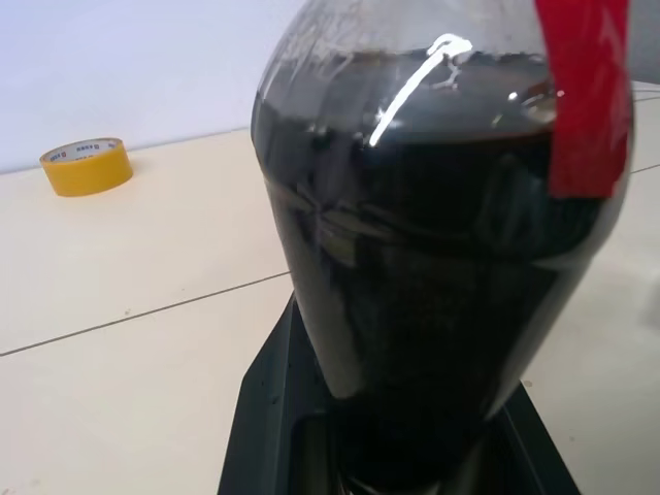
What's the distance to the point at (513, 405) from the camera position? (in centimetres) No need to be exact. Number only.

7

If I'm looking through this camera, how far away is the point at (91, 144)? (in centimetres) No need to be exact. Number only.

50

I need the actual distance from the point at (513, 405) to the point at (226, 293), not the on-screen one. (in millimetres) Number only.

237

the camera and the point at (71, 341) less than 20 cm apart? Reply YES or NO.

NO

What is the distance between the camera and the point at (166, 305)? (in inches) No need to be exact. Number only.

11

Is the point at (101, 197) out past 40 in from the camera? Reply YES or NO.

NO

